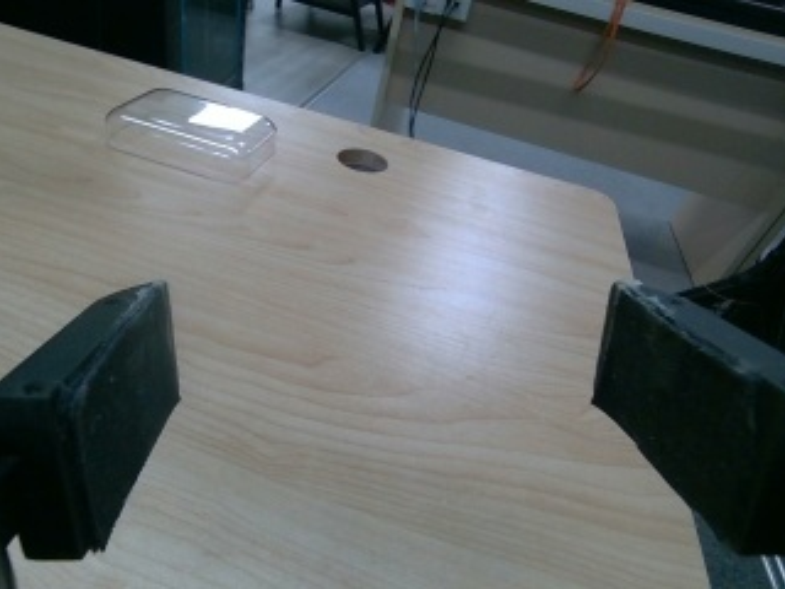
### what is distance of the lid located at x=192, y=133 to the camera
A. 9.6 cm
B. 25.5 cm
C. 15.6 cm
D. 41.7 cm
D

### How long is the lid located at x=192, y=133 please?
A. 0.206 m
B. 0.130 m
B

